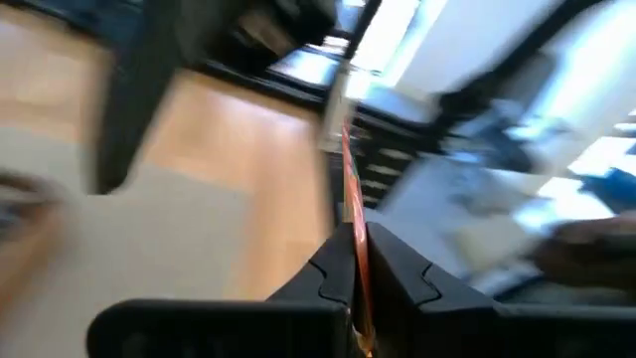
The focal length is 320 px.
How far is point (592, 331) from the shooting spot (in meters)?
0.034

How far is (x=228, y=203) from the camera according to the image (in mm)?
359

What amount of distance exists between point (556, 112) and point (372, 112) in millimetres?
2390

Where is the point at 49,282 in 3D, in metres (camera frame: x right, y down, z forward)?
(-0.202, 0.074, 0.236)

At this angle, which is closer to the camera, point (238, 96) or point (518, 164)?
point (238, 96)

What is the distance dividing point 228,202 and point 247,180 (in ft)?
0.156

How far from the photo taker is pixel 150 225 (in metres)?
0.301

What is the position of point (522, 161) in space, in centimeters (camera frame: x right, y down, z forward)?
(143.2, -14.9, 227.2)

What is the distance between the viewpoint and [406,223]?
176.2 centimetres

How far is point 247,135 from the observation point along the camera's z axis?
464 mm

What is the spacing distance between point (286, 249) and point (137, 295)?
5.75 inches

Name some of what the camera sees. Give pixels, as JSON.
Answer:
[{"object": "thin orange tea bag", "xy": [350, 189]}]

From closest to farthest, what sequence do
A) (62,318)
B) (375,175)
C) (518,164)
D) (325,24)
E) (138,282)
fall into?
(325,24) → (62,318) → (138,282) → (375,175) → (518,164)

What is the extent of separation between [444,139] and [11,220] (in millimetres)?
653

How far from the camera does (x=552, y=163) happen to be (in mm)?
2408

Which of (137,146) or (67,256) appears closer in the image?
(137,146)

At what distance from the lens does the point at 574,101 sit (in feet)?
7.474

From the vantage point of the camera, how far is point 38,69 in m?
0.381
